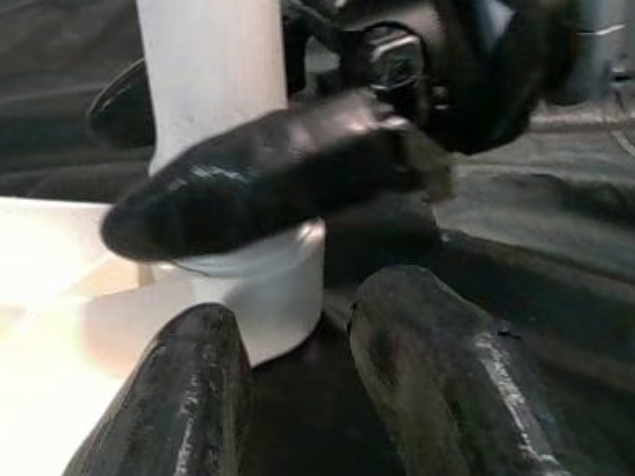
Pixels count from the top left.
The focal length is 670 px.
the point at x=298, y=139 depth (from camera) = 15.4 centimeters
the point at x=625, y=151 distance from viewpoint = 31.5 centimeters
the point at x=105, y=452 vs the point at x=375, y=89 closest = The point at x=105, y=452
depth reading for the point at x=192, y=287 = 17.7 centimeters
